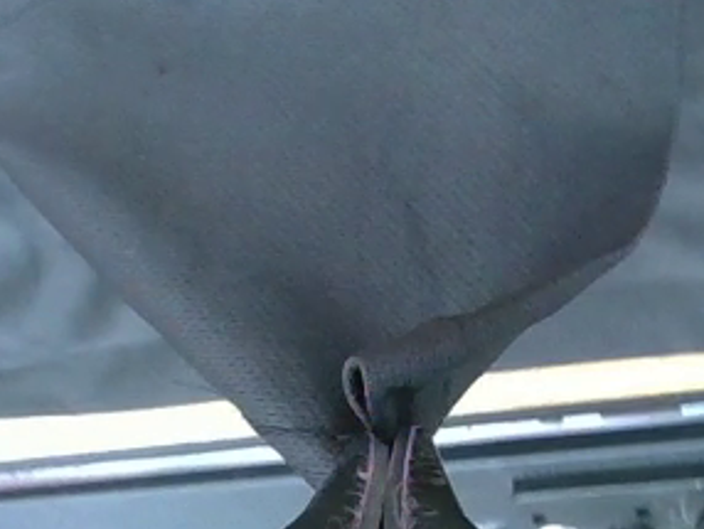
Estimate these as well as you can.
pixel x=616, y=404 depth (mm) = 330
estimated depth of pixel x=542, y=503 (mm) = 376
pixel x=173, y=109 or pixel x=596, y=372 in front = pixel x=173, y=109
